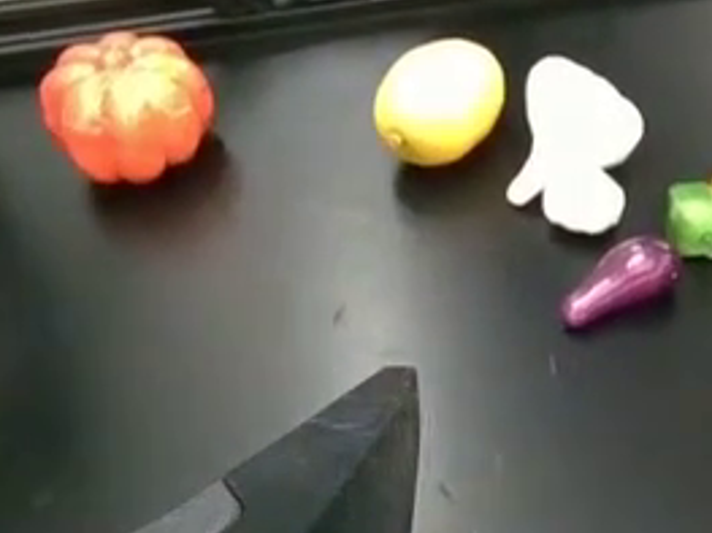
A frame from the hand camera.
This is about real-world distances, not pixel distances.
Question: Next, the distance between pixel (x=350, y=79) and pixel (x=374, y=512).
Answer: 47 cm.

Question: Checking: how far is pixel (x=25, y=518) from my camera right now?
Answer: 36 cm.

Question: Along the viewing direction, how far away is pixel (x=87, y=90)?
Answer: 46 cm.

Question: From the camera, how far is pixel (x=220, y=531)?
Answer: 7 cm.

Question: pixel (x=350, y=79) further from lens than pixel (x=115, y=442)
Return a boolean.
Answer: True

Question: quick check: pixel (x=664, y=328) or pixel (x=374, y=512) closer to cam?
Answer: Pixel (x=374, y=512).

